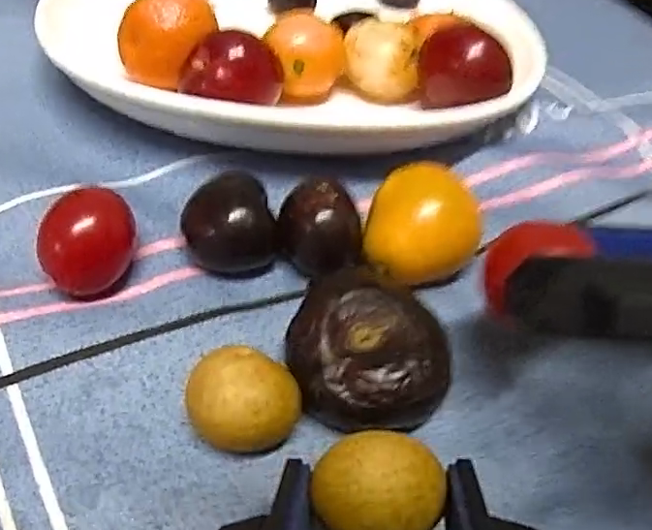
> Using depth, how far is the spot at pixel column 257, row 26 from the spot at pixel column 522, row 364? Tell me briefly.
It comes to 22.7 centimeters.
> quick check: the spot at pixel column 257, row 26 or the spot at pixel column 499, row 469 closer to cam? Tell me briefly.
The spot at pixel column 499, row 469 is closer to the camera.
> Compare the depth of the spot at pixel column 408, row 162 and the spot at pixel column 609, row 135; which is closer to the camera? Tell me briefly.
The spot at pixel column 408, row 162, I think.
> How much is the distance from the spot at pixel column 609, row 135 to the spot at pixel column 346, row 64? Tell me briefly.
I'd say 13.7 centimeters.
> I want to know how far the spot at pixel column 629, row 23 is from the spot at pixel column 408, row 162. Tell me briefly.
About 32.5 centimeters apart.
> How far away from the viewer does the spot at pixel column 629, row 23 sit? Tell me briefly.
Close to 41.9 centimeters.
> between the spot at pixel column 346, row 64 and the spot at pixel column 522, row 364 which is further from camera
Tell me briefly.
The spot at pixel column 346, row 64 is farther.
